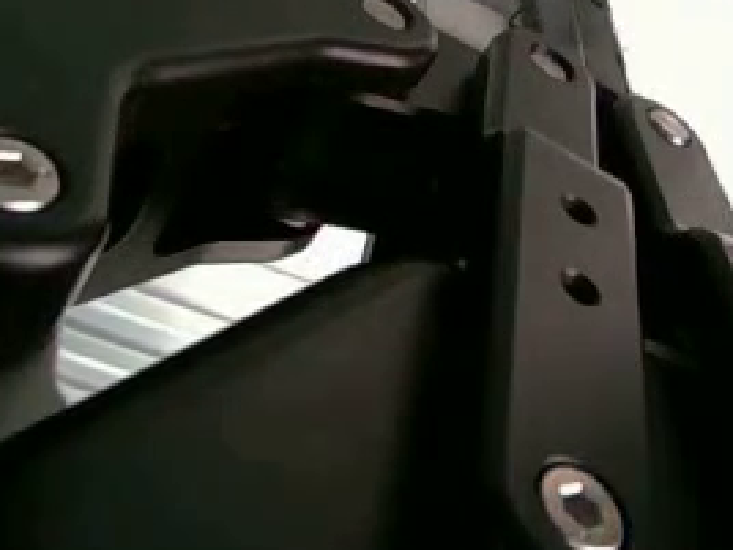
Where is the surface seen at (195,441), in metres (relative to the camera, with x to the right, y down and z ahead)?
(-0.011, 0.010, 0.071)

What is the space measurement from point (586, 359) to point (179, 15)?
4.9 cm

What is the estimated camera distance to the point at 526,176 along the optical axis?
0.099m

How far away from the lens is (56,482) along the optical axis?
0.065 metres

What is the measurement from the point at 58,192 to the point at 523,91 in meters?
0.057

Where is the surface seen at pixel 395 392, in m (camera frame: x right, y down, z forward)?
(0.002, 0.009, 0.082)

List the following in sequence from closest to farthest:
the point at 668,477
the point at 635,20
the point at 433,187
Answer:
the point at 668,477, the point at 433,187, the point at 635,20

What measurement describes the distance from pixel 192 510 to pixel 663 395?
4.7 cm

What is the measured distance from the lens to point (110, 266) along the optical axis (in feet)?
0.329

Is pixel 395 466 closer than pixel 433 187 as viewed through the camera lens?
Yes

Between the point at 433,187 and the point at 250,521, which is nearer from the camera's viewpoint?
the point at 250,521

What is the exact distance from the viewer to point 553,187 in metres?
0.100

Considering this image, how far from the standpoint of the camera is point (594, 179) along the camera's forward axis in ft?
0.348

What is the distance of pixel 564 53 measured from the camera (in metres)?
0.131

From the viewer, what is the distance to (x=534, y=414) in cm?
7.5

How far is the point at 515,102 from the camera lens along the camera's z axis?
0.375ft

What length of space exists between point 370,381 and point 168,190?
0.036m

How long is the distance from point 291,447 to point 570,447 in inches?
0.74

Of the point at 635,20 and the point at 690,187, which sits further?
the point at 635,20

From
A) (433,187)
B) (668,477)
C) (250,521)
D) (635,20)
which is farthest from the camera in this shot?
(635,20)

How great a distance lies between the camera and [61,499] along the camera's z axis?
0.210 ft

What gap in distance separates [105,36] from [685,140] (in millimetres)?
76

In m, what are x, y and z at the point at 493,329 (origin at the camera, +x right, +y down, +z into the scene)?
(0.010, 0.004, 0.082)
